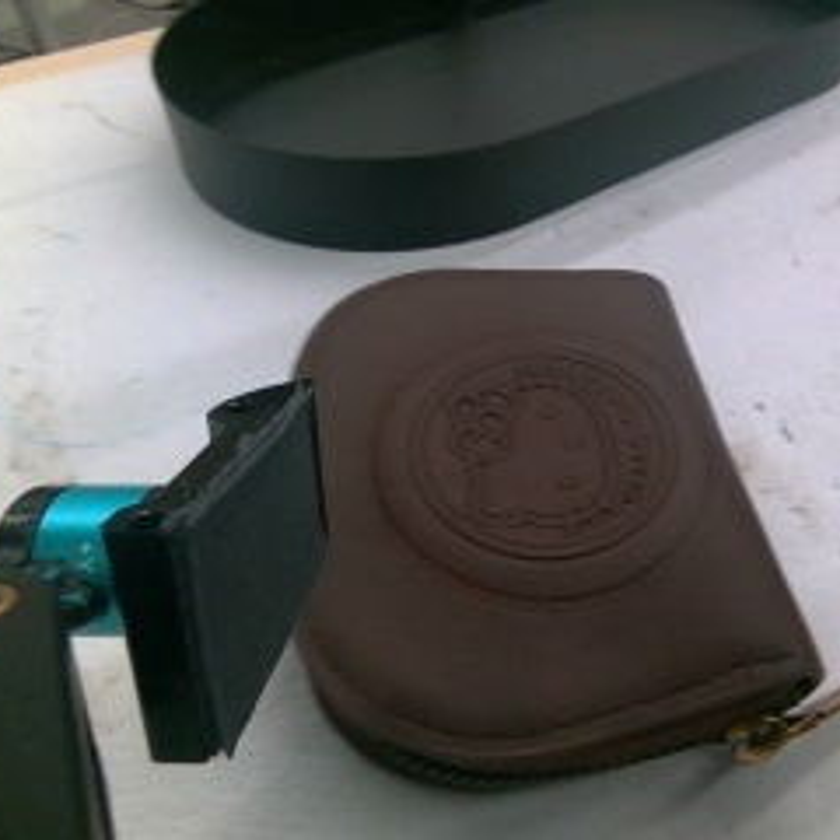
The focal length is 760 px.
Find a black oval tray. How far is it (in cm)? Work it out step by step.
Position in the image: (393, 124)
Edges: (173, 124), (747, 124)
Size in pixels = 747 - 173 = 574 px
Real size: about 19.1 cm
Depth = focal length * real size / size in pixels = 760 * 19.1 / 574 = 25.3 cm
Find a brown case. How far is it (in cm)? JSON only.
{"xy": [554, 624], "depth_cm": 11.8}
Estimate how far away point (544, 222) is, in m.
0.235
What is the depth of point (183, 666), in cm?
6.9
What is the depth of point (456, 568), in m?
0.122
